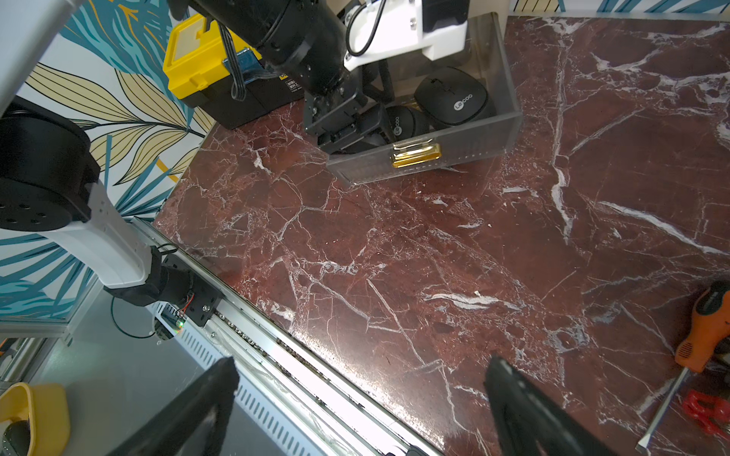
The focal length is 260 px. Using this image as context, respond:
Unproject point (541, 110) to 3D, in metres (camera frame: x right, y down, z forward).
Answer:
(0.309, -0.179, 0.432)

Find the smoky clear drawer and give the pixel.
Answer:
[473, 145]

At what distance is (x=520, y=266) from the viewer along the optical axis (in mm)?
371

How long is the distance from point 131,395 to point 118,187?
45.9cm

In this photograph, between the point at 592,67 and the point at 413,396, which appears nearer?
the point at 413,396

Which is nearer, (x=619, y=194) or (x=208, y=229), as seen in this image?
(x=619, y=194)

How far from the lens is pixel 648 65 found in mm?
400

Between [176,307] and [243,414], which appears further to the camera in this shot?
[176,307]

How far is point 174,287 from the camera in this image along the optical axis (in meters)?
0.50

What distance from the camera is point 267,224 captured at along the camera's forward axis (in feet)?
1.79

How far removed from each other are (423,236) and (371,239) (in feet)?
0.30

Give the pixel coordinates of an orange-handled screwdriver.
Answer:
(707, 328)

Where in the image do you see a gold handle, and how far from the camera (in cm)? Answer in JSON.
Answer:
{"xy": [414, 154], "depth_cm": 25.9}

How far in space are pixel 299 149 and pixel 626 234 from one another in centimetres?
57.8

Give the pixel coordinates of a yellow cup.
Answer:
(31, 414)

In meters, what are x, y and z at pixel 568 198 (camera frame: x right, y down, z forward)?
(0.311, -0.035, 0.378)

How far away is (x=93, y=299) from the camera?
2.105 ft

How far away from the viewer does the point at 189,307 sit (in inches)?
20.62

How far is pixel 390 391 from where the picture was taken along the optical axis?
37.4cm

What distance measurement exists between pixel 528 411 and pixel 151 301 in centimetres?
59.2

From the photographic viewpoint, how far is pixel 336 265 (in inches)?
18.28
